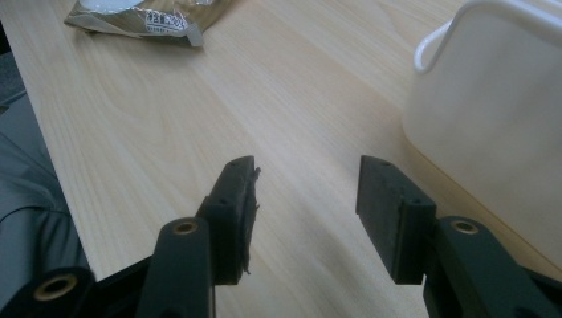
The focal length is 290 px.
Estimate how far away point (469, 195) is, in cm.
14.2
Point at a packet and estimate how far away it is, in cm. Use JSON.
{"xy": [172, 21], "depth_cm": 21.3}
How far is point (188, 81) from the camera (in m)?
0.206
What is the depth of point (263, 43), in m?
0.218
